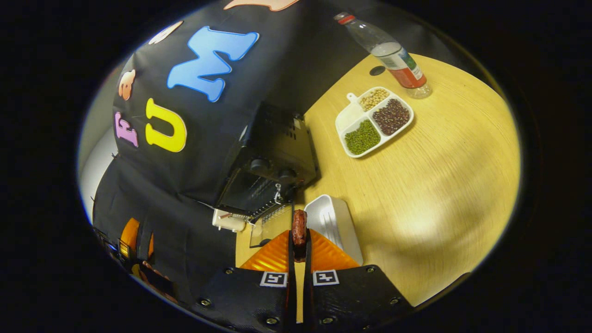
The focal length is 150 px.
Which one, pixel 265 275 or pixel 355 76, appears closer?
pixel 265 275

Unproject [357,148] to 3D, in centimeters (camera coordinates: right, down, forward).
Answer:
(10.6, -4.3, 23.9)

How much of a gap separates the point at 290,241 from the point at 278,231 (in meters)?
0.306

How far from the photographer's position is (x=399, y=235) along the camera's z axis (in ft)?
0.448

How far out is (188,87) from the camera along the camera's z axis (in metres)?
0.359

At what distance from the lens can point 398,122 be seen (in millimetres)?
175

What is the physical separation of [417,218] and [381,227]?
5.5 cm

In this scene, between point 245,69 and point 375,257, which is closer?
point 375,257

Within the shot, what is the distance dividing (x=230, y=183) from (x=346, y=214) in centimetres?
26.8

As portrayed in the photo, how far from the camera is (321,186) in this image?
0.312 meters

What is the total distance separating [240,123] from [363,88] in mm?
452

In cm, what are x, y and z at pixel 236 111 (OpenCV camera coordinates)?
(-22.1, -24.8, 48.0)

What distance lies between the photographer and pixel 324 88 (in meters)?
0.418

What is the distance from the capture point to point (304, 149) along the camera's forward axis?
0.335 metres

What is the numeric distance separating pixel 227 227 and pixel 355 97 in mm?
770

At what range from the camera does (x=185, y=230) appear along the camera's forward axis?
2.483ft

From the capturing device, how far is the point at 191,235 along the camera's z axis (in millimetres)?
783

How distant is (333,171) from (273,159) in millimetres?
122

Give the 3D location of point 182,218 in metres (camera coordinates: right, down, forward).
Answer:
(-0.772, 0.377, 0.732)

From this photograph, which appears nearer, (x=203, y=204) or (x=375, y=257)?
(x=375, y=257)

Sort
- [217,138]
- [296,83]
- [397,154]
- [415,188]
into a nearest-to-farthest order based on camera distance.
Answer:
1. [415,188]
2. [397,154]
3. [296,83]
4. [217,138]

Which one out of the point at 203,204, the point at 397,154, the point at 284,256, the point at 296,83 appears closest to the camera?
the point at 284,256

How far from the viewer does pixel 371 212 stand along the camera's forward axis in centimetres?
18.9
